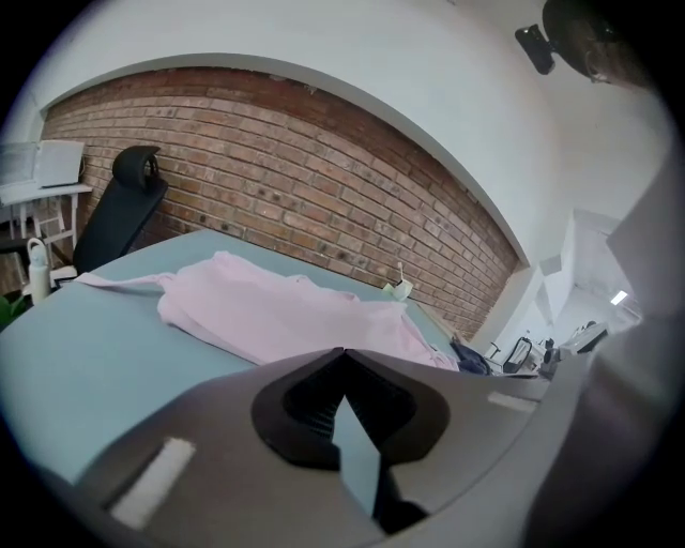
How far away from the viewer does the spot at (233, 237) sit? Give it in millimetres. ~579 mm
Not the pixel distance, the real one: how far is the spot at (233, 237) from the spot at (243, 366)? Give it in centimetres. ~57.9 cm
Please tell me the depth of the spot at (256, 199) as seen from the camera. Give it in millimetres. ~549 mm
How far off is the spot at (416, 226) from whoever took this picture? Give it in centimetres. ~71.9 cm
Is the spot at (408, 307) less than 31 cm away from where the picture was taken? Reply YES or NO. NO
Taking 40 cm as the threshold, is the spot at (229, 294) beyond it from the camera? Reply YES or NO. NO
